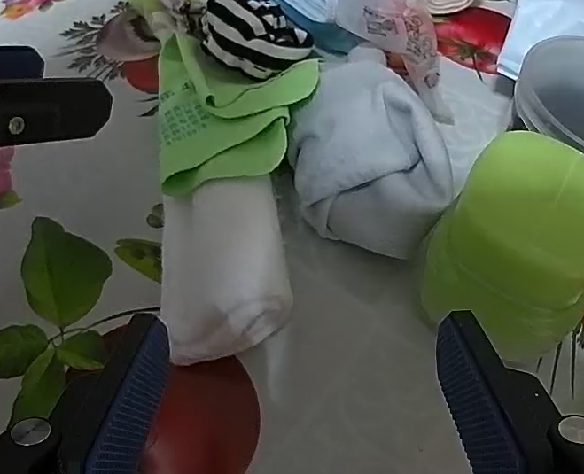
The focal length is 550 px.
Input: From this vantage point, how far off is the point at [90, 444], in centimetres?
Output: 7.6 centimetres
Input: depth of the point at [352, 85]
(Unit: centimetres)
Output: 18.7 centimetres
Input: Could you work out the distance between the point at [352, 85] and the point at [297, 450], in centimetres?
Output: 12.4 centimetres
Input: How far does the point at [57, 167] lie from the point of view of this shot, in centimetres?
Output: 22.7 centimetres
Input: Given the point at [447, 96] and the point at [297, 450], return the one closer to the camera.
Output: The point at [297, 450]
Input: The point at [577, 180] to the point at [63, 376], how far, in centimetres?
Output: 17.5 centimetres
